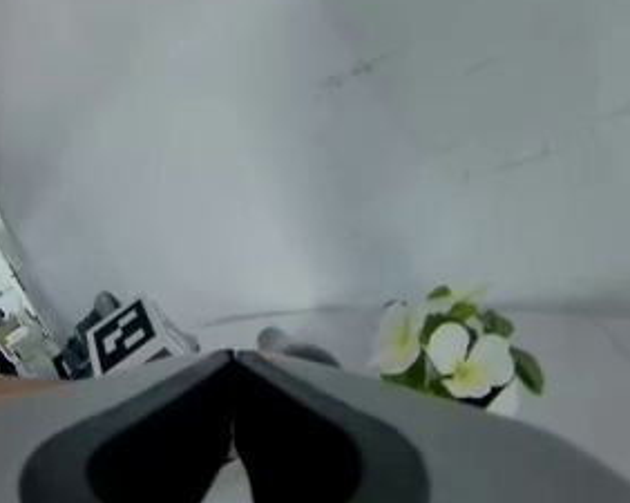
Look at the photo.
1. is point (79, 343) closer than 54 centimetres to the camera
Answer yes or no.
No
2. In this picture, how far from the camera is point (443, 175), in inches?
Looks like 14 inches.
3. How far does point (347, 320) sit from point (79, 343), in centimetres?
Around 128 centimetres, point to point.
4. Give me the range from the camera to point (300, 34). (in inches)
13 inches from the camera.
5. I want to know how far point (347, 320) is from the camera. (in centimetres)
Roughly 54 centimetres from the viewpoint.
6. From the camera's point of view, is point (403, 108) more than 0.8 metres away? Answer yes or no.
No
